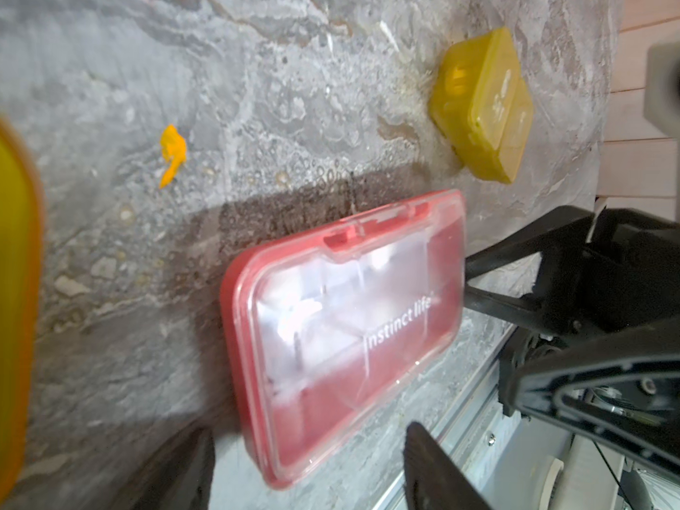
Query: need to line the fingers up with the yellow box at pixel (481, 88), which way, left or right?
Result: right
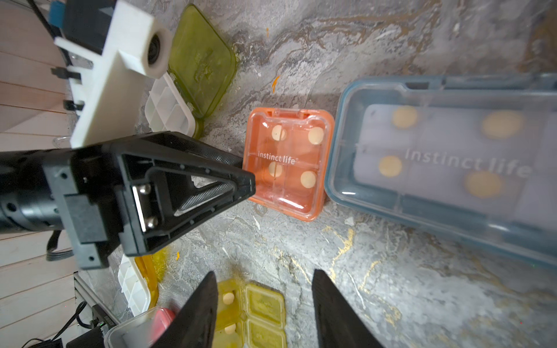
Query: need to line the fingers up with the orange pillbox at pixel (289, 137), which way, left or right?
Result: right
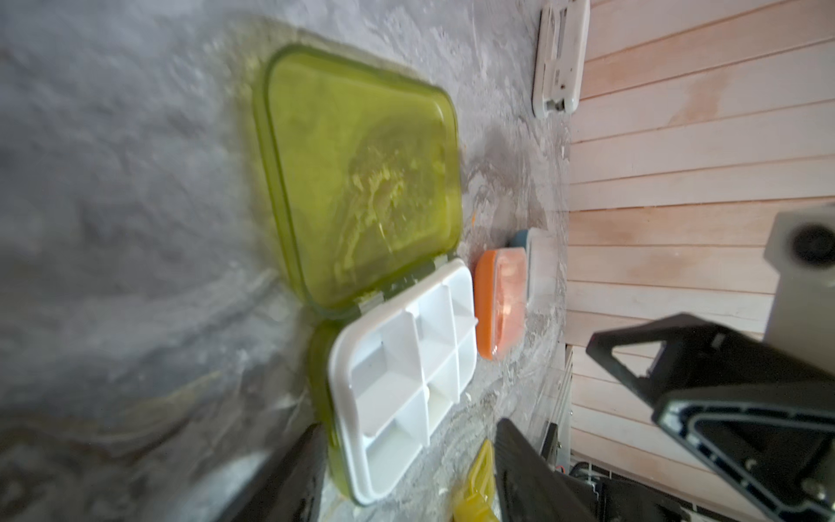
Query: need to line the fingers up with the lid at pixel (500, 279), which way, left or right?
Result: right
